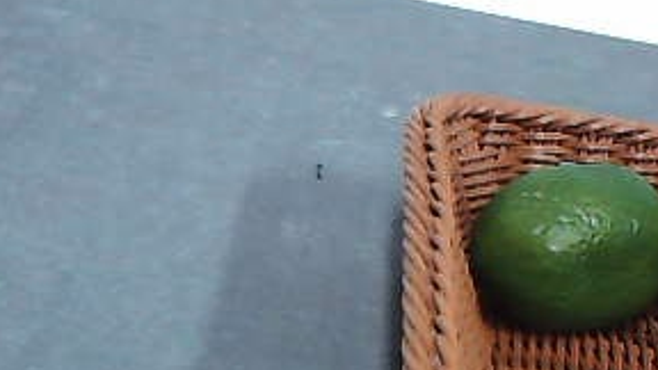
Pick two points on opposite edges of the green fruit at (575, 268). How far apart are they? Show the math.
Actual span ≈ 5.7 cm
Edges: (575, 163), (575, 330)
Apparent span = 330 − 163 = 167 px
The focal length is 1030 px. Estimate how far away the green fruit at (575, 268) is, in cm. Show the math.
Depth = focal length × actual span / apparent span = 1030 × 5.7 / 167 = 35.2 cm
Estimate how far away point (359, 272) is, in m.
0.400
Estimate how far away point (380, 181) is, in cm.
46.9
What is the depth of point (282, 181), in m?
0.451
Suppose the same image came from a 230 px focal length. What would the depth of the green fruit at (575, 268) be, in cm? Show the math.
Depth = focal length × actual span / apparent span = 230 × 5.7 / 167 = 7.9 cm
